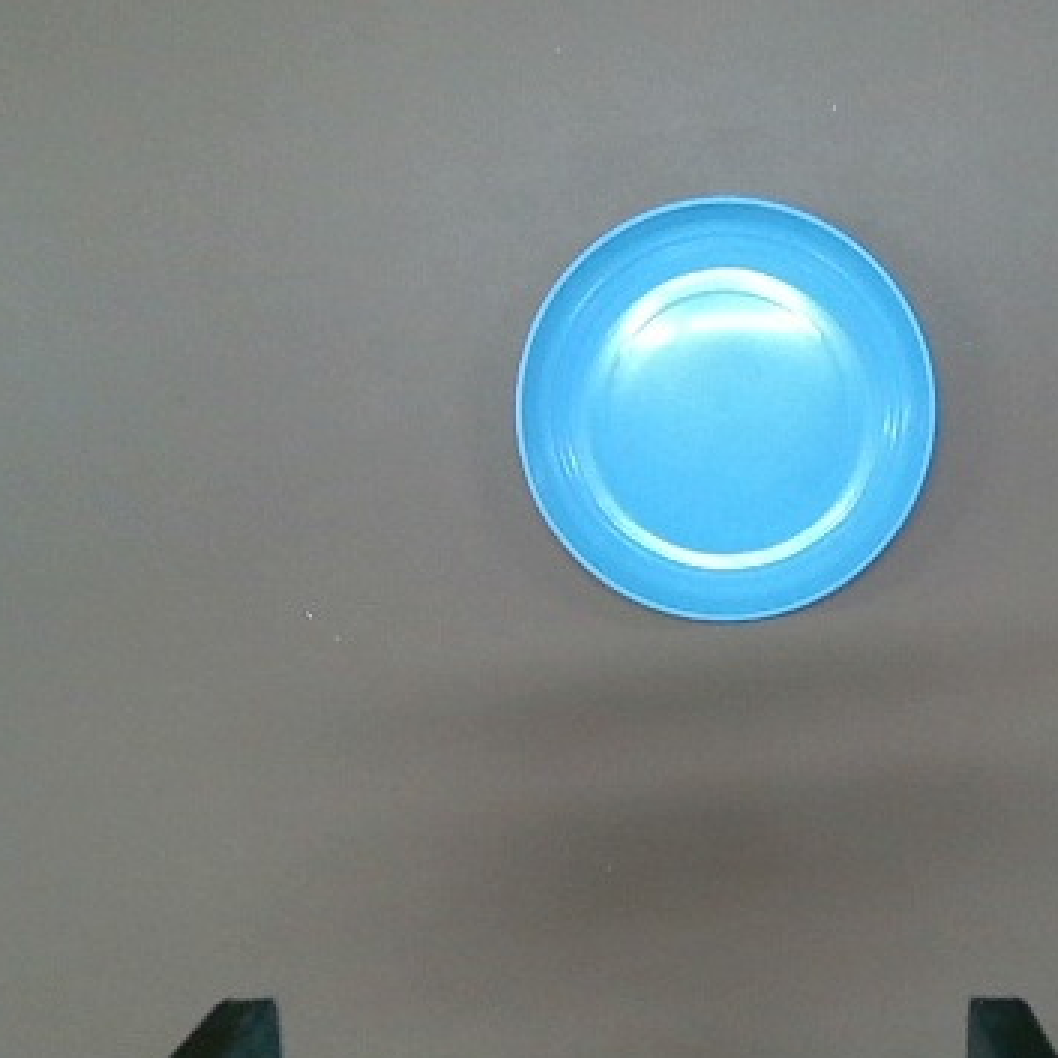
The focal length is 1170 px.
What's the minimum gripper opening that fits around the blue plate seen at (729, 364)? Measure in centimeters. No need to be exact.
roughly 20 centimetres
